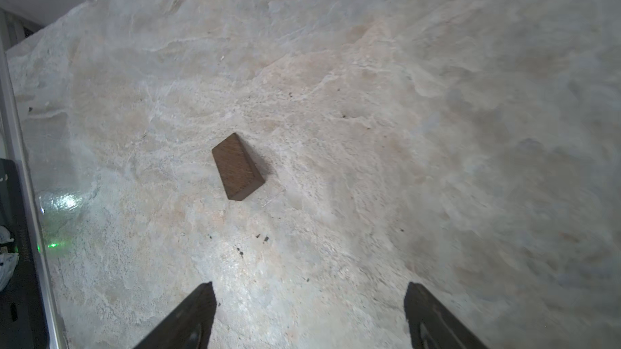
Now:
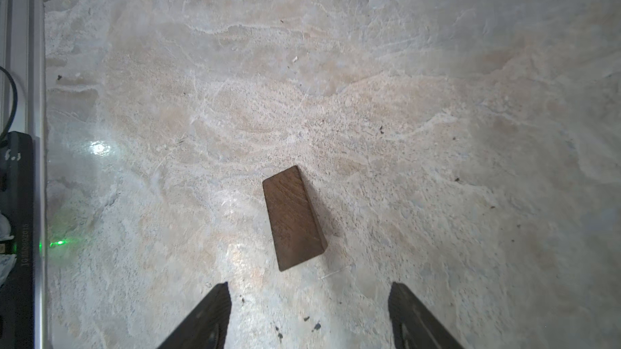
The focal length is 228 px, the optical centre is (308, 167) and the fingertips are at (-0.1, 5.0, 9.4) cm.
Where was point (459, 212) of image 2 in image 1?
[348, 137]
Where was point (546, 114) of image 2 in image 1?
[392, 62]
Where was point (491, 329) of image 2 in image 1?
[378, 206]
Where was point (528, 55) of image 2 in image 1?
[376, 26]
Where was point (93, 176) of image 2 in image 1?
[74, 180]
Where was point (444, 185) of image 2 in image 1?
[336, 122]
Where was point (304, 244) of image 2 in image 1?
[242, 178]
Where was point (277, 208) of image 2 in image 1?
[223, 163]
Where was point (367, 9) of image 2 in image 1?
[269, 13]
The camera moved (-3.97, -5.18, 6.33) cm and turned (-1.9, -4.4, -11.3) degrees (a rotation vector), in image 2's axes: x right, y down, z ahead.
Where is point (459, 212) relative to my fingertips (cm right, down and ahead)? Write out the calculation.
In image 1: (348, 137)
Lens distortion: small
Without the rotation = (348, 137) rotated by (1.9, 4.4, 11.3) degrees = (372, 139)
Parallax in x = 372 - 459 = -87 px
Pixels from centre = 372 - 308 = 64 px
Depth = (focal length * move right - pixels from centre * move ahead) / parallax = (228 * (-3.97) - 64 * 6.33) / (-87) = (-905.16 - 405.12) / (-87) = -1310.28 / (-87) = 15.1 cm
Right of the camera ~ 10.0 cm
Down from the camera ~ 2.8 cm
From the fingertips = (right, down, depth) - fingertips = (10.0, 2.8, 15.1) - (-0.1, 5.0, 9.4) = (10.1, -2.2, 5.7) cm
Between the fingers? no
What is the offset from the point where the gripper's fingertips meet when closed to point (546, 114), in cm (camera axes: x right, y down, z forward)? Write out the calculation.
In image 1: (392, 62)
Lens distortion: small
Without the rotation = (392, 62) rotated by (1.9, 4.4, 11.3) degrees = (435, 70)
Parallax in x = 435 - 546 = -111 px
Pixels from centre = 435 - 308 = 127 px
Depth = (focal length * move right - pixels from centre * move ahead) / parallax = (228 * (-3.97) - 127 * 6.33) / (-111) = (-905.16 - 803.91) / (-111) = -1709.07 / (-111) = 15.4 cm
Right of the camera ~ 16.1 cm
Down from the camera ~ -3.4 cm
From the fingertips = (right, down, depth) - fingertips = (16.1, -3.4, 15.4) - (-0.1, 5.0, 9.4) = (16.2, -8.4, 6.0) cm
Between the fingers? no
